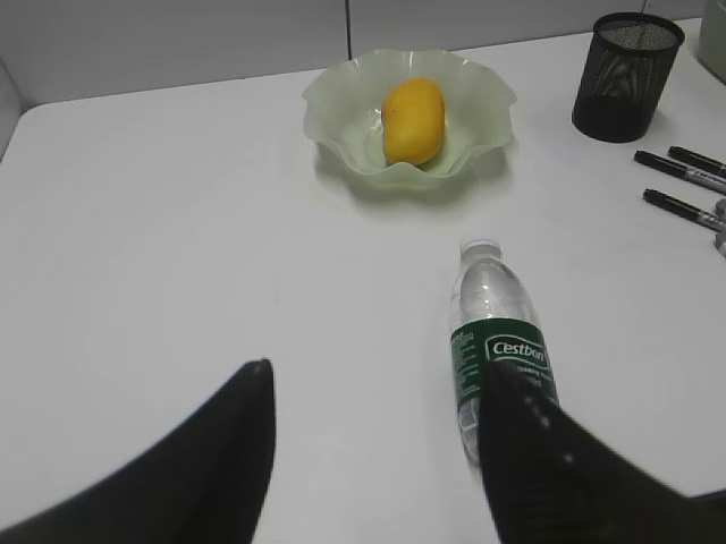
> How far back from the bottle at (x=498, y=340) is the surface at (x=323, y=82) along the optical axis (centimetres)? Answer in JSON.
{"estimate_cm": 22.7}
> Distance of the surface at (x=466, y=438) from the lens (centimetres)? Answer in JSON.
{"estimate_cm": 34.6}
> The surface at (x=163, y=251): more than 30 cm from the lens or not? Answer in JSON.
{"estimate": true}
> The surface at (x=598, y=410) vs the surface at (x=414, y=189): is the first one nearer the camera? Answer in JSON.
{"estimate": true}
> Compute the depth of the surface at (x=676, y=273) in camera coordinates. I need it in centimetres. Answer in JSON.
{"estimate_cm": 45.6}
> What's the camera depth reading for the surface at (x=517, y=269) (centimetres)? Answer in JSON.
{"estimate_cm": 46.5}
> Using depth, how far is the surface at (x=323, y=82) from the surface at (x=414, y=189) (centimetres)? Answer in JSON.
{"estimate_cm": 15.4}
